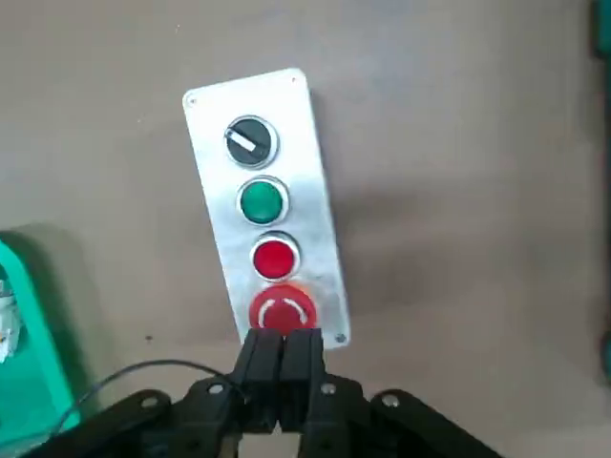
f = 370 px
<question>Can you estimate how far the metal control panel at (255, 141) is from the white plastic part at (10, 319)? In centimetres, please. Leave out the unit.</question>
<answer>26</answer>
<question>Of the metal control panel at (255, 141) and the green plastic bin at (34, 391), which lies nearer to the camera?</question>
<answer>metal control panel</answer>
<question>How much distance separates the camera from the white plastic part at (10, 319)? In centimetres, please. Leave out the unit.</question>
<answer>30</answer>
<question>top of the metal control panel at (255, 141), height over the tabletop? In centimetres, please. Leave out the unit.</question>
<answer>9</answer>
